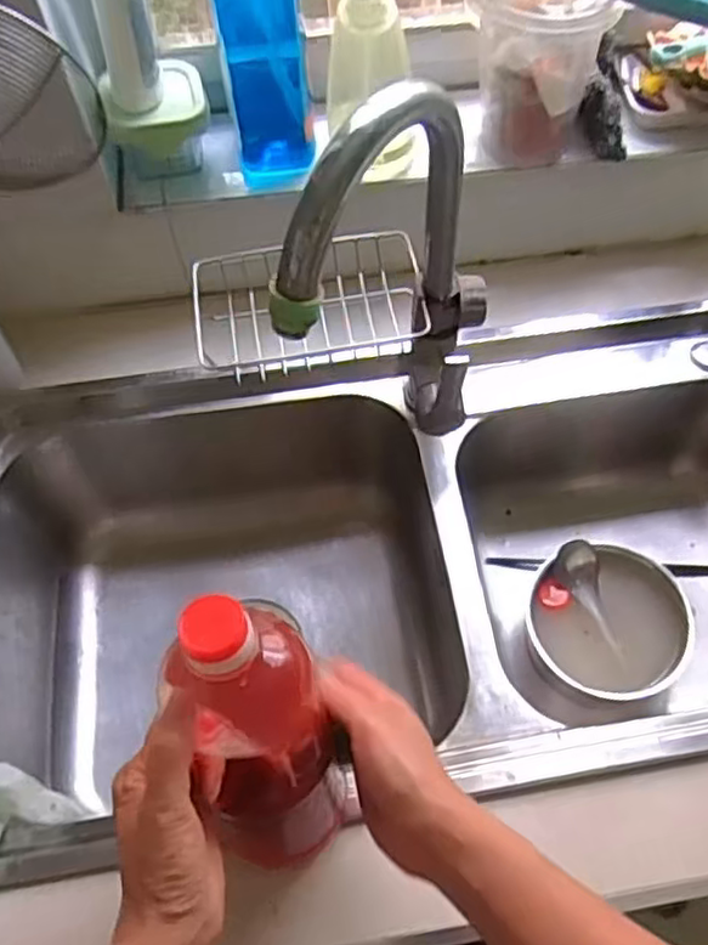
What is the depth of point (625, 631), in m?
0.739
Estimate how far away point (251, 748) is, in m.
0.409
